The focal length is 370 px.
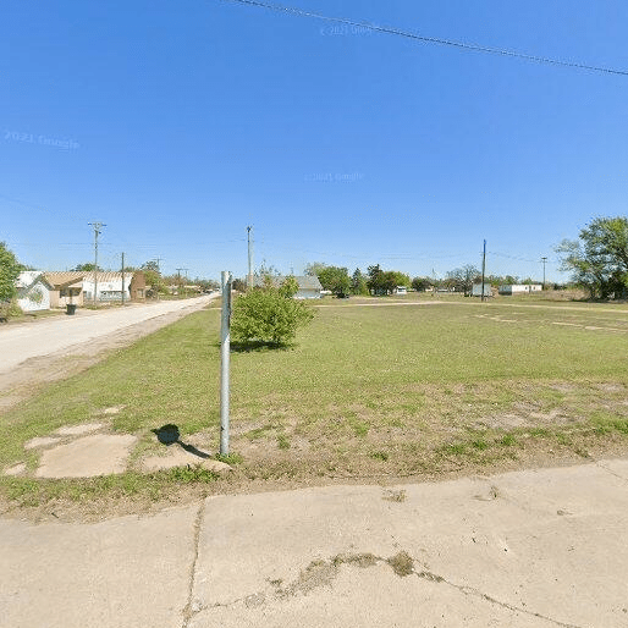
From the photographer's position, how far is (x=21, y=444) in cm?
476

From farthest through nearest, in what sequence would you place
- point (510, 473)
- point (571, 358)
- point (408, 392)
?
point (571, 358)
point (408, 392)
point (510, 473)

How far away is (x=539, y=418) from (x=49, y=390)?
894 centimetres

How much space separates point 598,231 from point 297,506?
74.0m

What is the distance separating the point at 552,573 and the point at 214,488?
2.75m

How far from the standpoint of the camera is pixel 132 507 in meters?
3.34

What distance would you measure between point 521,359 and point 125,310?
129 feet

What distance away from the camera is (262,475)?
3.86 metres

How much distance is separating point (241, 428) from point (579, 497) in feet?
12.6

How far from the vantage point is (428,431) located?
4940 millimetres

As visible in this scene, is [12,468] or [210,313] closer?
[12,468]

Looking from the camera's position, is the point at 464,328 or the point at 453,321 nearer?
the point at 464,328

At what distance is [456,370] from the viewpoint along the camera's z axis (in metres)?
8.57

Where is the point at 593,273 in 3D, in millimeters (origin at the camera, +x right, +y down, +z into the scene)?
(46504, -6819, 59964)

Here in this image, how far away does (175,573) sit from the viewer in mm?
2552

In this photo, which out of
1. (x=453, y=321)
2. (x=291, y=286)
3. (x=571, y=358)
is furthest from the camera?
(x=453, y=321)

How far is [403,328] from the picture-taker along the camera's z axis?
60.5ft

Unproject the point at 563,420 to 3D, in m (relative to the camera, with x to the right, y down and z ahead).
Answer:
(3.55, 1.51, 5.26)

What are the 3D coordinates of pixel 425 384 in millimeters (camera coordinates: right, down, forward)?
(2228, 1384, 7371)

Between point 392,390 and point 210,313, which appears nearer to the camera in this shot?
point 392,390

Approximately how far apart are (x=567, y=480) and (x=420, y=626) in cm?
246

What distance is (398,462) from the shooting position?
4.10 meters

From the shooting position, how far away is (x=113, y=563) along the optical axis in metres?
2.65
